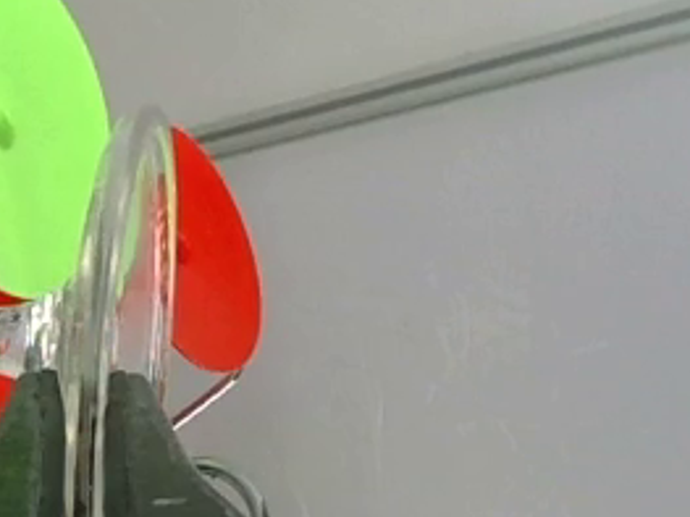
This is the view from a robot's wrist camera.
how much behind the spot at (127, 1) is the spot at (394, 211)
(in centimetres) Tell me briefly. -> 21.0 centimetres.
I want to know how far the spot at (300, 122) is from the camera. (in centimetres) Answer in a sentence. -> The camera is 105.3 centimetres from the spot at (300, 122).
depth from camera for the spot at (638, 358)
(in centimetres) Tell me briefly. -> Approximately 95.6 centimetres.
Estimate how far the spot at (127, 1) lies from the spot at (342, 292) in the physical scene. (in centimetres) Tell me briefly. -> Somewhere around 33.8 centimetres.
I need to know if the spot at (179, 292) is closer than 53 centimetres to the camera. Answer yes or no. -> yes
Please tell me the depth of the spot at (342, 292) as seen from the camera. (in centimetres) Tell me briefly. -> Roughly 102.5 centimetres.
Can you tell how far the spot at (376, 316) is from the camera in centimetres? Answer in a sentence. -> It's roughly 101.5 centimetres from the lens.
